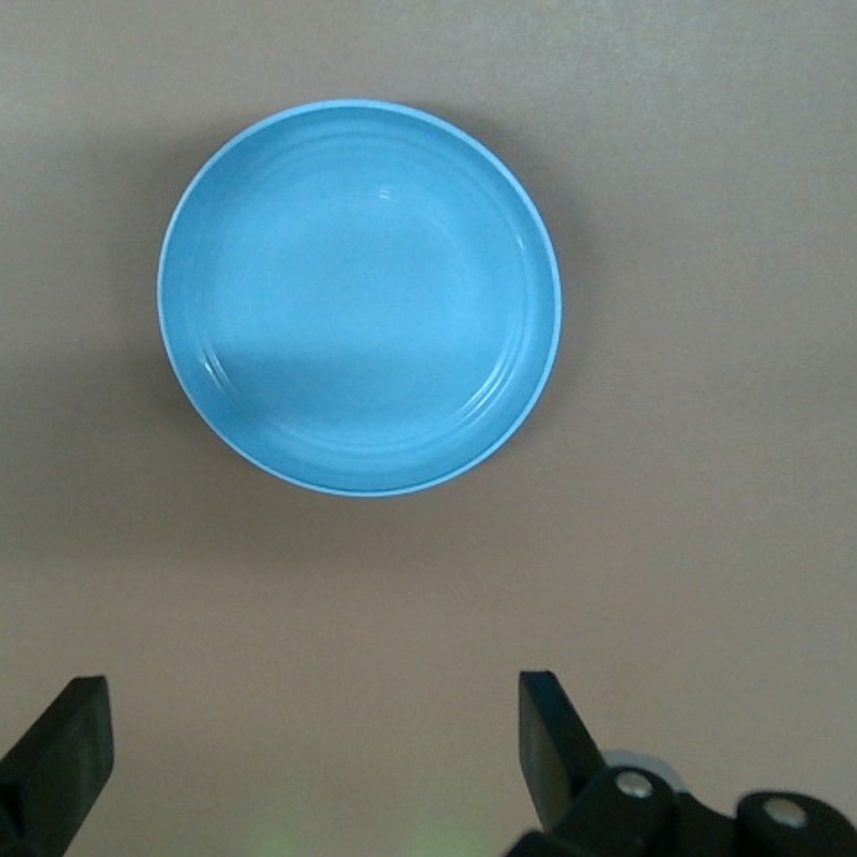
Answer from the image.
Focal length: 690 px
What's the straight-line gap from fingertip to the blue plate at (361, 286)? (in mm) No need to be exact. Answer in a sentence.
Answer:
Measured from the fingertips, the blue plate is 229 mm away.
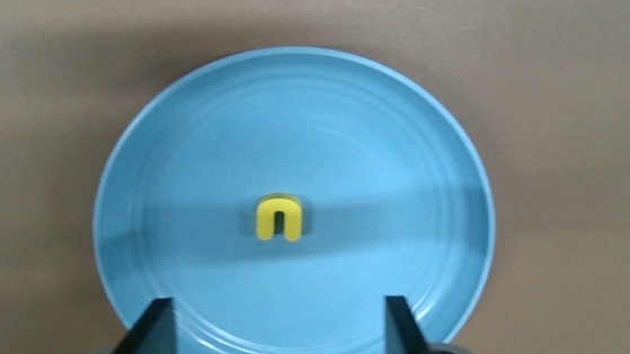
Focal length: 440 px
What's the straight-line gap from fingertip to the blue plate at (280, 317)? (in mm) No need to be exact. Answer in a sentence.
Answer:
Measured from the fingertips, the blue plate is 91 mm away.
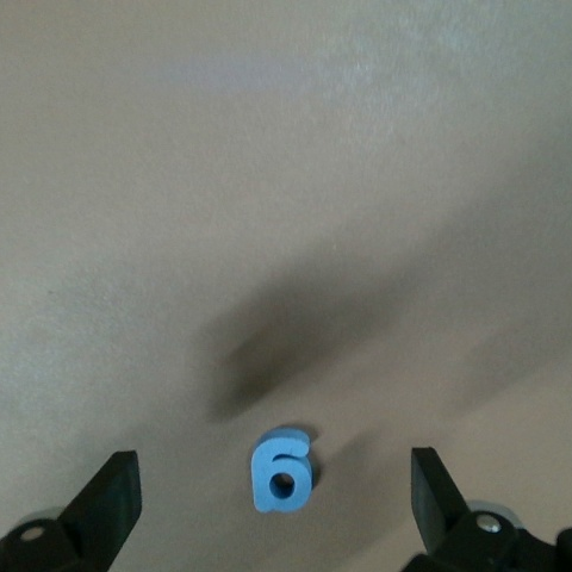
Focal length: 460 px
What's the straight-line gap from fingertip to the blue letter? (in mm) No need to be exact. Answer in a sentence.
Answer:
Measured from the fingertips, the blue letter is 20 mm away.
